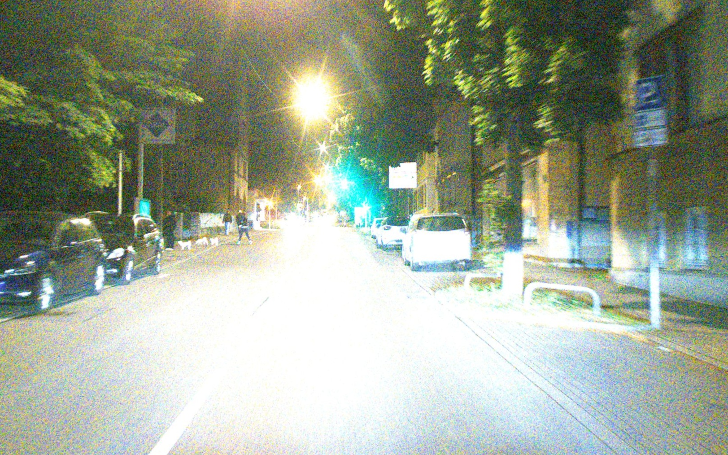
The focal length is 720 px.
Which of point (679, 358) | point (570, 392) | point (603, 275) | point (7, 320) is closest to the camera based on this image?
point (570, 392)

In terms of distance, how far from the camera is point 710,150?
471 inches

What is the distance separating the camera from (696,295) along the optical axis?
12400mm

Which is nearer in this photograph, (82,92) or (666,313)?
(666,313)

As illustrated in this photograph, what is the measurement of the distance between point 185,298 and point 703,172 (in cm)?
930

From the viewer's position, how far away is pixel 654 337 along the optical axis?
29.7ft

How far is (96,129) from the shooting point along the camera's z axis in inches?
689

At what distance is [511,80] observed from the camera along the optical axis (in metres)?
11.4

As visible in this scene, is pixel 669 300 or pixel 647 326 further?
pixel 669 300

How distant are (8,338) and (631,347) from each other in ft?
24.5

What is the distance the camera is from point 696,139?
1245 cm

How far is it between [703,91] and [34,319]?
437 inches

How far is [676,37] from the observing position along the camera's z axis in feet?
43.0

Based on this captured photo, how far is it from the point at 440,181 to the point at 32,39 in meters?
25.8

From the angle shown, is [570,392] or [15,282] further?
[15,282]

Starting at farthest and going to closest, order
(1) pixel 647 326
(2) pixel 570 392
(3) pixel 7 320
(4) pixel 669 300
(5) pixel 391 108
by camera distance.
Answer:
(5) pixel 391 108
(4) pixel 669 300
(3) pixel 7 320
(1) pixel 647 326
(2) pixel 570 392

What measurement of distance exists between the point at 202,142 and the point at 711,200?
53956 millimetres

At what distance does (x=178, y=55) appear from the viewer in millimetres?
20402

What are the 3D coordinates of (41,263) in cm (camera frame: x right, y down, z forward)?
(-487, 52, 1088)

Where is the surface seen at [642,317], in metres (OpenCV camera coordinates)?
(3.99, 1.23, 10.48)

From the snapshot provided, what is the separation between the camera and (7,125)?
17787 millimetres

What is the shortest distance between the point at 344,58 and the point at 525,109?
2737cm

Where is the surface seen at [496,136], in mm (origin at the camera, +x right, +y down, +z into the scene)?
(2417, -1592, 13220)
